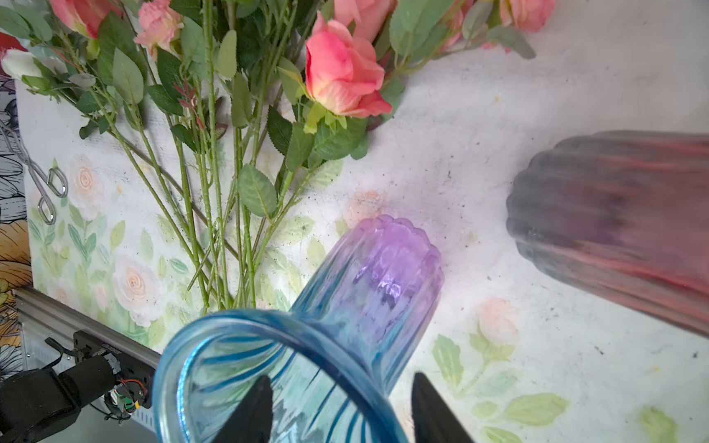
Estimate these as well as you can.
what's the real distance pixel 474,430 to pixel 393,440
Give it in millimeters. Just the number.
287

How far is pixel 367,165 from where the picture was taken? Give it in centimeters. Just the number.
28.7

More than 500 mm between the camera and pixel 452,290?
No

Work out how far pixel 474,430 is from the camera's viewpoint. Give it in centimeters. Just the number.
28.9

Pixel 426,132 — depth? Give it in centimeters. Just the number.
26.7

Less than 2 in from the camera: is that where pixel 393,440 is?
No

